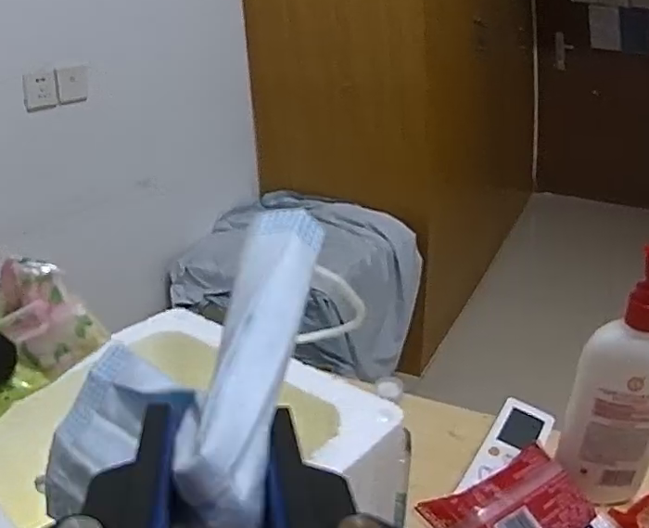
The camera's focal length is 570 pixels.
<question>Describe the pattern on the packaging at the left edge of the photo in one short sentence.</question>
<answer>It has a pink and green floral pattern.</answer>
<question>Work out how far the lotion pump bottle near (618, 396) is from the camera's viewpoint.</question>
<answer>Approximately 342 mm.</answer>
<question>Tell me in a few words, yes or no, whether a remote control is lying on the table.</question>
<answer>Yes, it is.</answer>
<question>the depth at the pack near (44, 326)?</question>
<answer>Approximately 183 mm.</answer>
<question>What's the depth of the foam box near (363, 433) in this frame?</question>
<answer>Approximately 233 mm.</answer>
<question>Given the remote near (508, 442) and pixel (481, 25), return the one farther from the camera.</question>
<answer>Pixel (481, 25).</answer>
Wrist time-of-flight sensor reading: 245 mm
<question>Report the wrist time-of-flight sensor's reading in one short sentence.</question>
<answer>The wrist time-of-flight sensor reads 245 mm.</answer>
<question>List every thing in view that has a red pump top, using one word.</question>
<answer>Bottle</answer>
